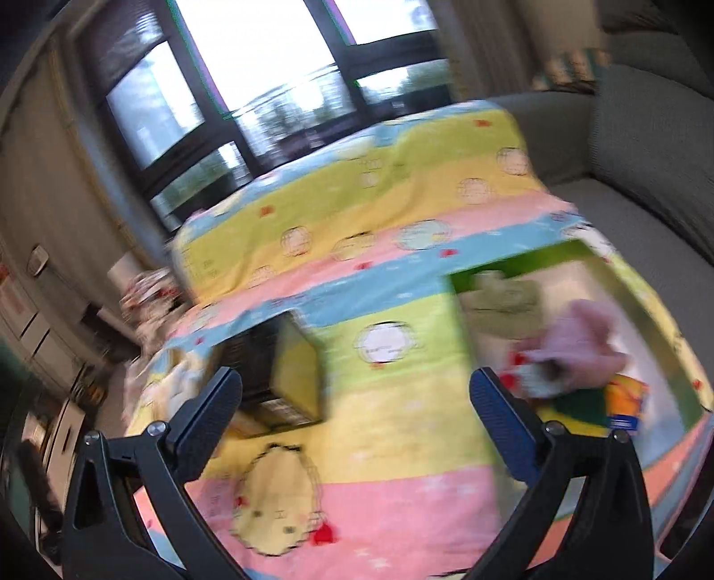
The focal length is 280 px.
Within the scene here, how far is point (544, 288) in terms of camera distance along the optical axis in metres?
0.300

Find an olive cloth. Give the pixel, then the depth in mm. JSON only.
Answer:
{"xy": [500, 299], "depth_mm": 270}

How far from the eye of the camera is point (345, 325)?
1.342 feet

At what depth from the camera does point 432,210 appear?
550 millimetres

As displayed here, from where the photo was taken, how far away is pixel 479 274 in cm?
28.7

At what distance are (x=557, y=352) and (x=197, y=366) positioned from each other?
44.8cm

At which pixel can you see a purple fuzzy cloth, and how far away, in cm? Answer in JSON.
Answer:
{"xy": [585, 339], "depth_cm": 16.2}

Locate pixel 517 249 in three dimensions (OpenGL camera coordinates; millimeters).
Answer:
(250, 67, -376)

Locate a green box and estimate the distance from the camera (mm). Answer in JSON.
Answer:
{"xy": [538, 257], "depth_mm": 275}

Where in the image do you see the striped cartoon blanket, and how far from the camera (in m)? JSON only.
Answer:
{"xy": [393, 402], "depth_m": 0.284}

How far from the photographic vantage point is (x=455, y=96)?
0.875 m

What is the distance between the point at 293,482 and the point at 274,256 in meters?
0.522

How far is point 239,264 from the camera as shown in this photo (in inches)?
26.17

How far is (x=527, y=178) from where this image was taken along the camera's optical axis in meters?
0.499

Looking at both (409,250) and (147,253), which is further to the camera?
(147,253)

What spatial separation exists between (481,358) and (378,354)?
0.130m

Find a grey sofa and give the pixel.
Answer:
(647,147)

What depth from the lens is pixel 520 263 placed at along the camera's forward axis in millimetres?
281

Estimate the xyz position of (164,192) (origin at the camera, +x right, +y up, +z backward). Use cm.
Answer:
(-103.0, 53.1, -112.2)

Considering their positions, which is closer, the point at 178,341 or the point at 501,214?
the point at 501,214

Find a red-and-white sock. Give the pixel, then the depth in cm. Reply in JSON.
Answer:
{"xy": [531, 370], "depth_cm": 18.8}

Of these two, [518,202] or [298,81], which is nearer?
[518,202]

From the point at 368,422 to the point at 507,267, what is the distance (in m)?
0.235
